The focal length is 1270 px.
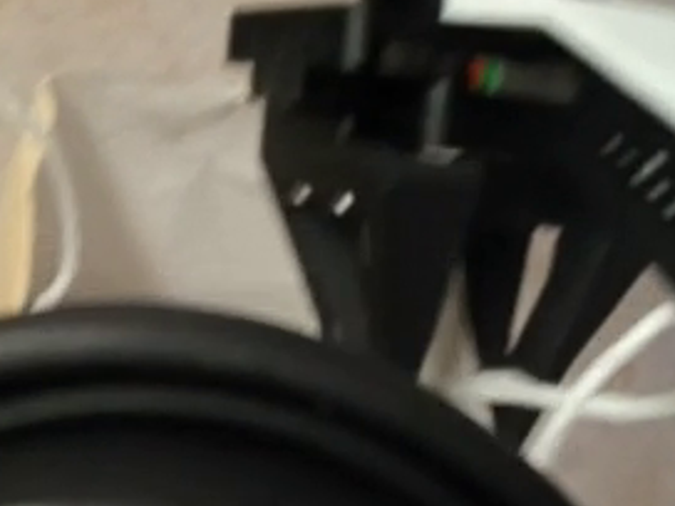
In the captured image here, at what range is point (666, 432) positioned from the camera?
0.680 meters

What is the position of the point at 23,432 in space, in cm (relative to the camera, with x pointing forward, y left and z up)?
(8.1, 2.1, -1.2)

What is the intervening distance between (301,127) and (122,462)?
0.662ft

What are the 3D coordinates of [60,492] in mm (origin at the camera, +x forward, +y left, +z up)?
(73, 16, -14)

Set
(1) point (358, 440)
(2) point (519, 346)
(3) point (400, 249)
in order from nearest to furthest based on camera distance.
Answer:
(1) point (358, 440) < (3) point (400, 249) < (2) point (519, 346)

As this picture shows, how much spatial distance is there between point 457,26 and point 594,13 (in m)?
0.029

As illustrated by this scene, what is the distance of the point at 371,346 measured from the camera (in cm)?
27.3

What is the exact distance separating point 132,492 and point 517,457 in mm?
28

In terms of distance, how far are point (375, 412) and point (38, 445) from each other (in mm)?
23

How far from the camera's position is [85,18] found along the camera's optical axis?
2.234 ft

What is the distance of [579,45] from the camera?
23.9cm

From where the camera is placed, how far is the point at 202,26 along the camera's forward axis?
2.333 ft

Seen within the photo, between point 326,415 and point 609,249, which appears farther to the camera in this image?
point 609,249

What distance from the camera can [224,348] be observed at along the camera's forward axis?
83 mm

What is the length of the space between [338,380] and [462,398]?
22.3cm

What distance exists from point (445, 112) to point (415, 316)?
43 millimetres

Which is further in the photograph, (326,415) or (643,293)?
(643,293)

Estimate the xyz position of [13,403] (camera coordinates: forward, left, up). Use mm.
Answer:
(82, 22, -10)

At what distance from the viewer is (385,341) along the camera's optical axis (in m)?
0.267

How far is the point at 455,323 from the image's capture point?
0.311 meters

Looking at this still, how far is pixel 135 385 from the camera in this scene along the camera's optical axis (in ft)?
0.273

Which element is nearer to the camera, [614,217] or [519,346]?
[614,217]

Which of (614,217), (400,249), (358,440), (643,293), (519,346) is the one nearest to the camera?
(358,440)
